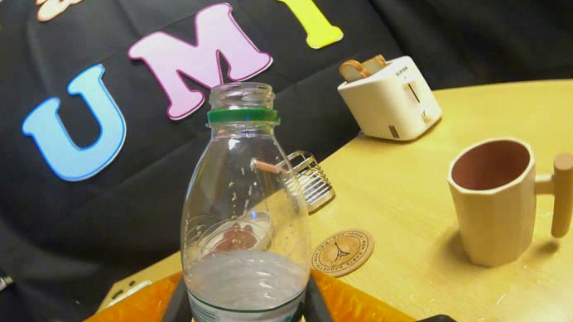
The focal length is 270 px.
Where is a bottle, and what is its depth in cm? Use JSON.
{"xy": [247, 237], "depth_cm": 10.3}
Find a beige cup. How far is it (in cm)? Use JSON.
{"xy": [486, 177], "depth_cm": 20.2}
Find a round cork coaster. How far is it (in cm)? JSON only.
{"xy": [342, 252], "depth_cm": 33.6}
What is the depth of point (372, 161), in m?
0.543
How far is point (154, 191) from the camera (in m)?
0.691
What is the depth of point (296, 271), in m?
0.107
